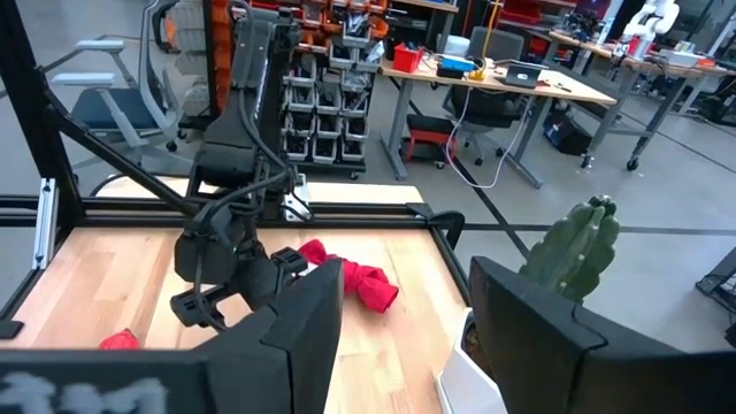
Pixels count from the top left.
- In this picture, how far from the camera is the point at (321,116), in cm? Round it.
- I'd estimate 239cm.
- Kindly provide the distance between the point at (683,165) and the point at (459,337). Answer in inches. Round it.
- About 189in, straight-line.
